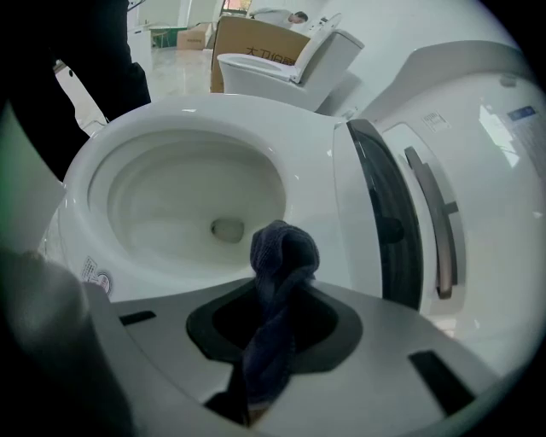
twisted cloth pixel	279,282
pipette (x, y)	Not in this picture.
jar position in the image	Not in this picture.
pixel 346,114 depth value	46 cm.
d(pixel 237,108, pixel 293,116)	9 cm.
